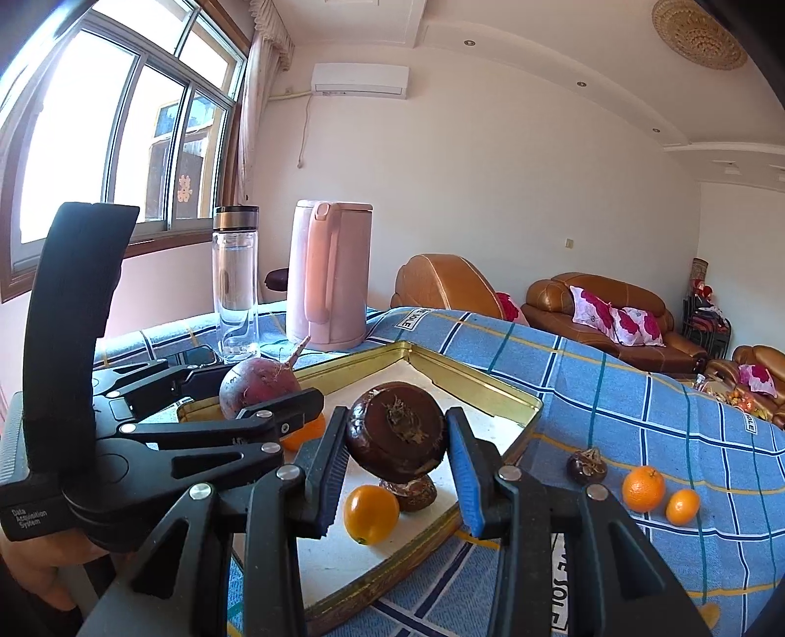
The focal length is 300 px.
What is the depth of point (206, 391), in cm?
15.4
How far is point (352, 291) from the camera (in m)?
0.450
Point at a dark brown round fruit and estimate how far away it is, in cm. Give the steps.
Position in the image: (396, 432)
Opposite edges: (351, 455), (441, 410)
Size in pixels = sqrt((441 - 351)**2 + (455 - 410)**2) = 101 px
Real size ~ 3.7 cm
Depth = focal length * real size / size in pixels = 300 * 3.7 / 101 = 11.0 cm
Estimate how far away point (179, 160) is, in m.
1.152
